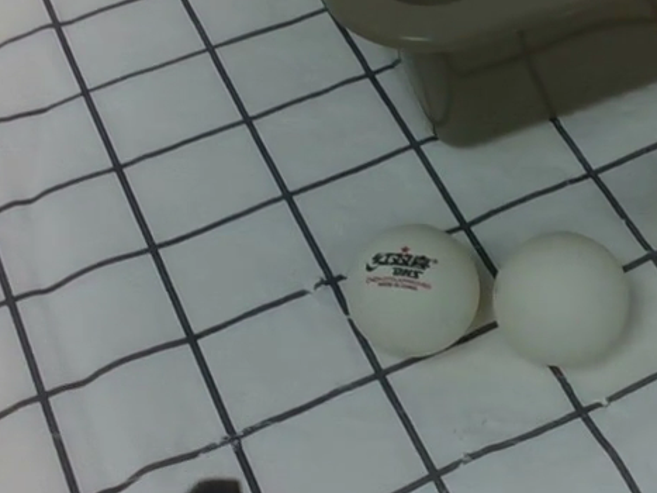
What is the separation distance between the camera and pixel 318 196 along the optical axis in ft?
1.400

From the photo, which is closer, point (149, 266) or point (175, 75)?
point (149, 266)

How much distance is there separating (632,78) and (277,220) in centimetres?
12.9

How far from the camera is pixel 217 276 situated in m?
0.412

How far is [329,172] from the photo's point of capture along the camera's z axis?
43.2 centimetres

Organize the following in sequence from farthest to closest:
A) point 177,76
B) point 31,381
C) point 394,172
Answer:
1. point 177,76
2. point 394,172
3. point 31,381

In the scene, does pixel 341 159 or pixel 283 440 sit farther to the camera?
pixel 341 159

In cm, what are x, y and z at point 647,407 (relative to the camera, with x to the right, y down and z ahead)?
(9.3, 4.7, 36.3)

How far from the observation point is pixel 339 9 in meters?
0.353

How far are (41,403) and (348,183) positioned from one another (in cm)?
12.1

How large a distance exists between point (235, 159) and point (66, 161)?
0.059m

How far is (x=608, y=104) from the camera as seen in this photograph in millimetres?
435

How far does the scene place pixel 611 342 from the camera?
1.192 feet

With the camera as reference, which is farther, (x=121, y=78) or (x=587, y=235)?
(x=121, y=78)

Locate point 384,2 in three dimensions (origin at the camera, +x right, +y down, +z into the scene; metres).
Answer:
(0.016, -0.068, 0.351)

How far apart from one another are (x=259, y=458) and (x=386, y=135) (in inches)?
5.04

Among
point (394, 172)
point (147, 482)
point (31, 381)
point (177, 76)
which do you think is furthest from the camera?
point (177, 76)

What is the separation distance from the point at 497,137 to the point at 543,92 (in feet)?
0.089

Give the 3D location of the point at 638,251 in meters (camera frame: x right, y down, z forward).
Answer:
(0.098, 0.002, 0.397)

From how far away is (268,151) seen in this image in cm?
44.2

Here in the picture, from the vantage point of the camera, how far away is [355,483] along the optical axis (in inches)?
14.23

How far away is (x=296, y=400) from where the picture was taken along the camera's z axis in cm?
38.0
